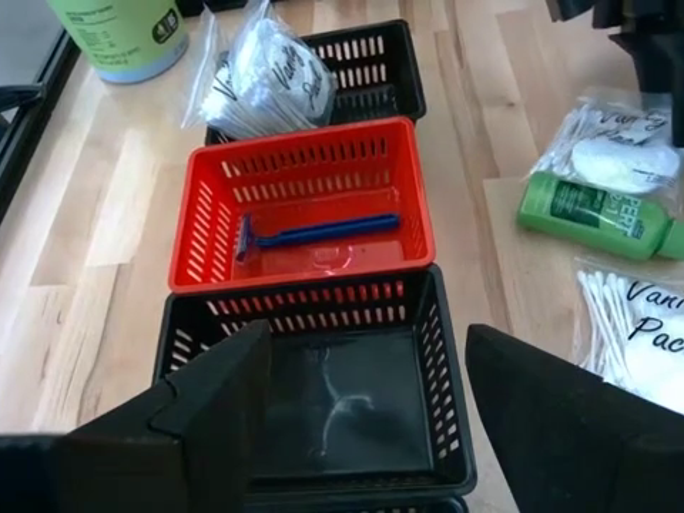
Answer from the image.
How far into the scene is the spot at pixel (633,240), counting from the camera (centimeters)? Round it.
28 centimeters
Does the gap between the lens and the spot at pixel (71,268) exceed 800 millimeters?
no
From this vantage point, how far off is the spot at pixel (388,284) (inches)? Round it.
10 inches
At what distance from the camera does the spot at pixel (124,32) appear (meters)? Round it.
0.42 meters
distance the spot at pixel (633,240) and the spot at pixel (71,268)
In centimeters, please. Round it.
39 centimeters
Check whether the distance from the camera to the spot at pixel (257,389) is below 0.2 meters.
yes
